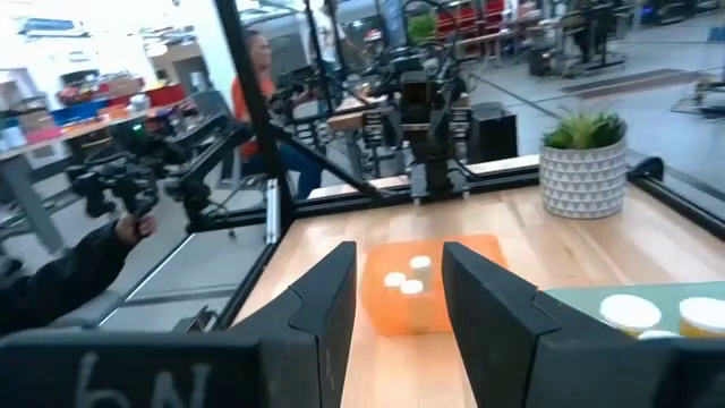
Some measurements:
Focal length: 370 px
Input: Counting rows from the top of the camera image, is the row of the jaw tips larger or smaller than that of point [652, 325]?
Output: smaller
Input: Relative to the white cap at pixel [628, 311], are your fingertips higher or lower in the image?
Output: higher
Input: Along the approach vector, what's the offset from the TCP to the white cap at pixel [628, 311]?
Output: 7.6 in
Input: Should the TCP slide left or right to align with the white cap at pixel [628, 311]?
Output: right
